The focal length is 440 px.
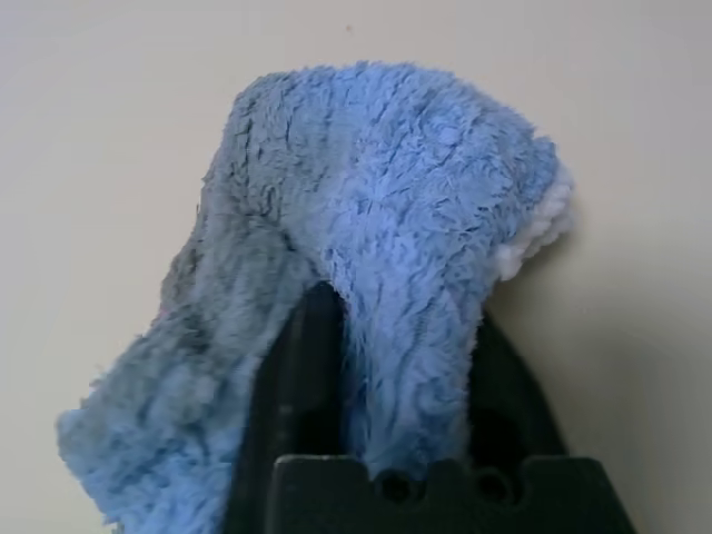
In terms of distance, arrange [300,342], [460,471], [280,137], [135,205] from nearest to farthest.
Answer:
1. [460,471]
2. [300,342]
3. [280,137]
4. [135,205]

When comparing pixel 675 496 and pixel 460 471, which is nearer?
pixel 460 471

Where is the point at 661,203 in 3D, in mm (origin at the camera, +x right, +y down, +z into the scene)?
(96, -19, 133)

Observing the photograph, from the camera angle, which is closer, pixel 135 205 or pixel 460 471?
pixel 460 471

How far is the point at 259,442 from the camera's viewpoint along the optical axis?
0.073 m

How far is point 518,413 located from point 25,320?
173 millimetres

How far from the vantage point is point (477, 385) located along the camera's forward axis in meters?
0.080

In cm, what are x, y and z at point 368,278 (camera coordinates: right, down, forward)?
(0.4, 0.2, 8.9)

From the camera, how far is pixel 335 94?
116 millimetres

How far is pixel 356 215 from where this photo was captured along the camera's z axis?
0.321 ft

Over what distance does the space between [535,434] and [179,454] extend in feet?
0.245

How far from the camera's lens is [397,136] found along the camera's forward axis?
101 mm

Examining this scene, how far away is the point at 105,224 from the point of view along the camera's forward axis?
172 millimetres

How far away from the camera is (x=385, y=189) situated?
9.6 cm

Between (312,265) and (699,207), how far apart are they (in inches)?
4.62

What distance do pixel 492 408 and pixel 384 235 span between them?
1.52 inches

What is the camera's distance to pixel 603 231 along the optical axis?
13.3cm

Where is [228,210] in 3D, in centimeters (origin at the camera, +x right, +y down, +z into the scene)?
(-3.4, -1.6, 12.4)

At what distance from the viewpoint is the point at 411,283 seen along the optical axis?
0.271ft

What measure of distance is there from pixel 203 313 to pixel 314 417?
0.050 m

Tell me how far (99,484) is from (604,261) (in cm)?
14.6

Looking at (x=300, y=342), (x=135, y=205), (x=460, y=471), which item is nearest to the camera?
(x=460, y=471)
